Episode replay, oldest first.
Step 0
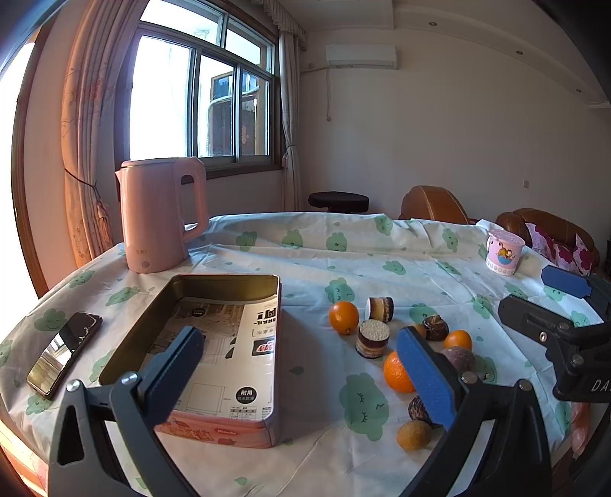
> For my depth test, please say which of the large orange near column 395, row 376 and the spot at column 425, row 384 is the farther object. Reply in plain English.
The large orange near column 395, row 376 is farther.
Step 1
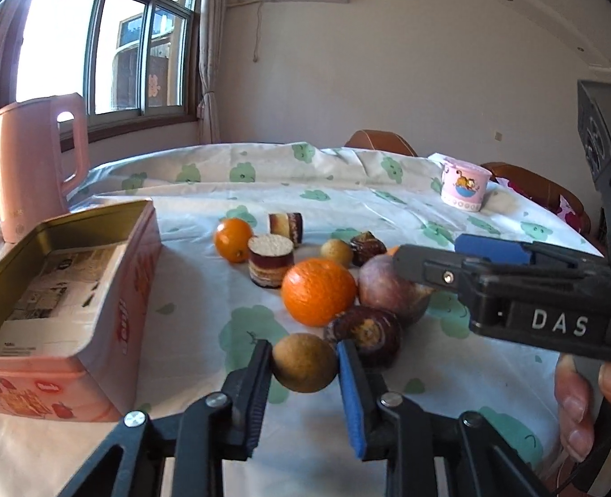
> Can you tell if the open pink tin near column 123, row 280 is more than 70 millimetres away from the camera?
yes
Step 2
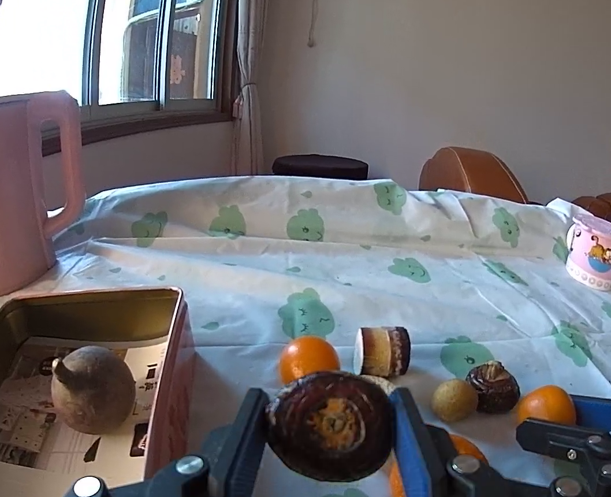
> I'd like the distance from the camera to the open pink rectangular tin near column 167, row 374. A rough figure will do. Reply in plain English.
146 millimetres from the camera.
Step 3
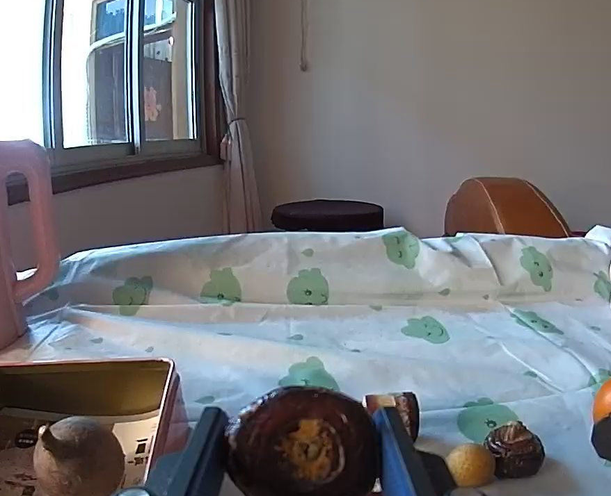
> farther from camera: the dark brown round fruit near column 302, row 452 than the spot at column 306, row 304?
no
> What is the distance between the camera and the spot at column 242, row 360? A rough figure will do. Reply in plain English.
Maybe 325 millimetres.
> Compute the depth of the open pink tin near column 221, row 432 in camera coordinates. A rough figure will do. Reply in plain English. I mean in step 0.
It's about 120 millimetres away.
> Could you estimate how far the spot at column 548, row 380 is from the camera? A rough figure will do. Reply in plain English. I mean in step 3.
Its depth is about 283 millimetres.
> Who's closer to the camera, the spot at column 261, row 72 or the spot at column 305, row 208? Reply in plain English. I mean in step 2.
The spot at column 305, row 208, it seems.
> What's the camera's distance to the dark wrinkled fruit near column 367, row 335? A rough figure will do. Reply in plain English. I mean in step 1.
Depth: 129 millimetres.
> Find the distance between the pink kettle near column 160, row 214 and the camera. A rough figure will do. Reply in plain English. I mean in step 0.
Close to 370 millimetres.
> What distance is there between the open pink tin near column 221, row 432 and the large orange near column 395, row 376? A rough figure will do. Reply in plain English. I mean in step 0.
It comes to 144 millimetres.
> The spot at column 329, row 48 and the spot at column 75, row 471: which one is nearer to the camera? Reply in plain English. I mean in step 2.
Looks like the spot at column 75, row 471.
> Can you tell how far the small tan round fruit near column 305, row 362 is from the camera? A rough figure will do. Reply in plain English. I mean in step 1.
Around 99 millimetres.
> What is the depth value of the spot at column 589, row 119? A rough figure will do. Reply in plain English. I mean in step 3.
It's roughly 2126 millimetres from the lens.
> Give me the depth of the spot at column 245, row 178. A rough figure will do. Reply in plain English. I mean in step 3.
Around 2405 millimetres.
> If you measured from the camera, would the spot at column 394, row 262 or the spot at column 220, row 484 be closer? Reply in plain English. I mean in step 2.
Pretty sure it's the spot at column 220, row 484.
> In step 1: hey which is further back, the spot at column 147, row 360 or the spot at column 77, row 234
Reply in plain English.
The spot at column 77, row 234, it's more distant.
